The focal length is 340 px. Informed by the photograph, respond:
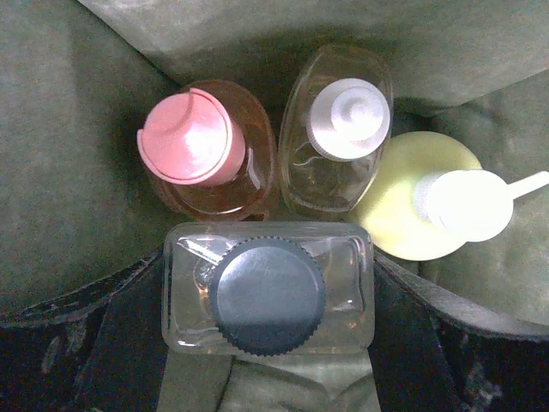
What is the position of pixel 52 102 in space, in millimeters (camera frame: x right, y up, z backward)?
(-59, 28, -88)

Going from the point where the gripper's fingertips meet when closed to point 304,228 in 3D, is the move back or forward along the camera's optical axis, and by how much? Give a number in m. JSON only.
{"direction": "back", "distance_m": 0.038}

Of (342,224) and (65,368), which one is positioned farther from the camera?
(342,224)

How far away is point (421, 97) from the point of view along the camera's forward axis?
21.2 cm

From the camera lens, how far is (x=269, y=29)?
0.125 m

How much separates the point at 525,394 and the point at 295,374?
0.295m

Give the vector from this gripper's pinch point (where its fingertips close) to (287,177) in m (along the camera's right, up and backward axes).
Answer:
(0.006, 0.034, -0.013)

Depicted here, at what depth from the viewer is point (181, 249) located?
4.26 inches

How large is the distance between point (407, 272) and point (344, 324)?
27 millimetres

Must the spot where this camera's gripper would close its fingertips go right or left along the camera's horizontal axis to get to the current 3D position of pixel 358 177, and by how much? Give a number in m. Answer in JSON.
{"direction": "right", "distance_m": 0.038}

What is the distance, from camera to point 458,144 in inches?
7.48

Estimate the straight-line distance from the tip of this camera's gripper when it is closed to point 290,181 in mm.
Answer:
35

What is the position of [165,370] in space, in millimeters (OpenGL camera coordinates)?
(-56, -84, -174)

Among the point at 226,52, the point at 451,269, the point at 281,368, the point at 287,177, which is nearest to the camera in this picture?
the point at 226,52

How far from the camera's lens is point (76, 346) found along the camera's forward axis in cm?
6.8

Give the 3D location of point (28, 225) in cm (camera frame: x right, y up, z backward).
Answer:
(-6.2, -0.4, -8.4)

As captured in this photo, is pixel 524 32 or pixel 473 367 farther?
pixel 524 32

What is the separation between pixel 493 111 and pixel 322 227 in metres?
0.153

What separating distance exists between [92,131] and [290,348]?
91 millimetres

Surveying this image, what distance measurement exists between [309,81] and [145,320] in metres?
0.117

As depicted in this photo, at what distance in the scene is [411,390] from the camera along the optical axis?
3.41 inches

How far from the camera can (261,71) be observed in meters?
0.171

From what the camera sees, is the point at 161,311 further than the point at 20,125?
Yes

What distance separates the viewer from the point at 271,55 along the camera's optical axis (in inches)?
5.97

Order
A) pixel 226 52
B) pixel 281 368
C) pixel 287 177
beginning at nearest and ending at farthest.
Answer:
1. pixel 226 52
2. pixel 287 177
3. pixel 281 368

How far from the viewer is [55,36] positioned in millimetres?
85

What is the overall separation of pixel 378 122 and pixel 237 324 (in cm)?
8.1
